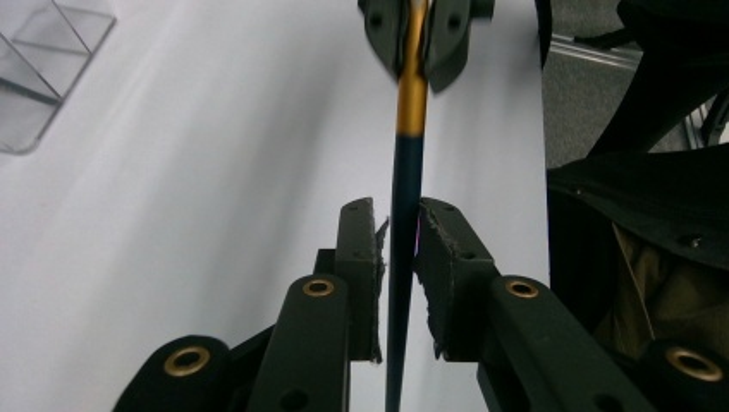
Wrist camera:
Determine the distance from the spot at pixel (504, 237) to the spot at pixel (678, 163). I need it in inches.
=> ~9.7 inches.
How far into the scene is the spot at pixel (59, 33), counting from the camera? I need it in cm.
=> ~23.3 centimeters.
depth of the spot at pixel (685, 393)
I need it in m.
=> ~0.049 meters.
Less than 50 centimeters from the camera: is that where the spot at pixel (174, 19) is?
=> Yes.
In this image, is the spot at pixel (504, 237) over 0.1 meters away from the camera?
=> Yes.
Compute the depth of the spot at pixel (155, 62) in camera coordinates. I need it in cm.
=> ~26.5 centimeters.
